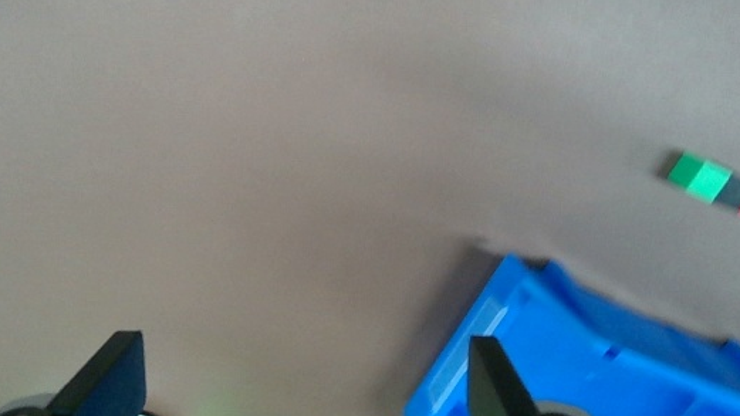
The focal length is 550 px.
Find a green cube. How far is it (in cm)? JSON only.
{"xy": [700, 176], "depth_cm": 57.7}
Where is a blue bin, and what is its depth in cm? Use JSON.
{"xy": [546, 337], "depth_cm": 66.1}
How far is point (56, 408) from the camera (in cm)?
11.6
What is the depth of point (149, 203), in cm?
60.0
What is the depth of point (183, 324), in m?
0.65
